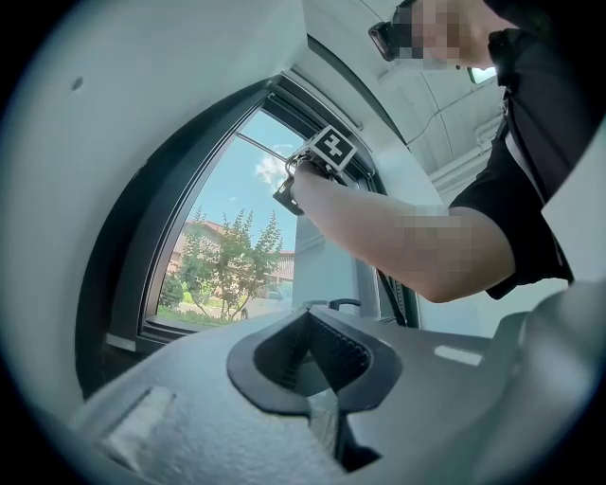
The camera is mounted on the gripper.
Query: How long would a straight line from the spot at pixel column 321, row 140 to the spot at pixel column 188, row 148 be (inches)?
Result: roughly 8.0 in
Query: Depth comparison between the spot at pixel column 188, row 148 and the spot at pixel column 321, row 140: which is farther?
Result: the spot at pixel column 321, row 140
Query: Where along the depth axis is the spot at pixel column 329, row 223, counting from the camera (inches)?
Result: roughly 7.2 in
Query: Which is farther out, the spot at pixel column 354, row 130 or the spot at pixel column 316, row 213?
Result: the spot at pixel column 354, row 130
